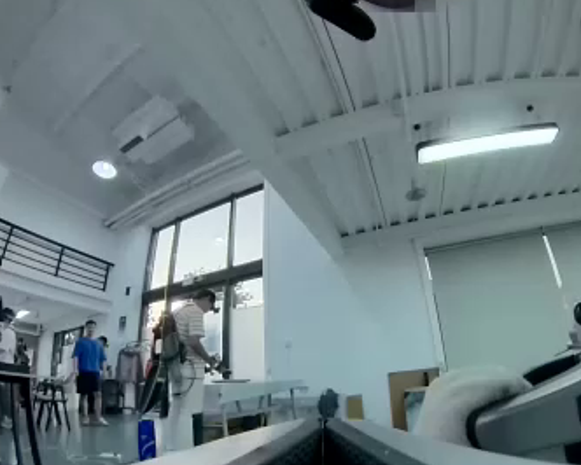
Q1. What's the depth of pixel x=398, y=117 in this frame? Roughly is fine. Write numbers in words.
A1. Two hundred thirteen centimetres.

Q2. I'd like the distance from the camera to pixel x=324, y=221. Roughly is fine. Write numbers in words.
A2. Three hundred fifty-four centimetres.

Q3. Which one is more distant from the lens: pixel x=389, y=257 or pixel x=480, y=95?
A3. Pixel x=389, y=257.

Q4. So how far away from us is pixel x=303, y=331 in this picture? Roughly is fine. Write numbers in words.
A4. Four hundred three centimetres.

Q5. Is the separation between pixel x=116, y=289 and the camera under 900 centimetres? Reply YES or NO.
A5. YES.

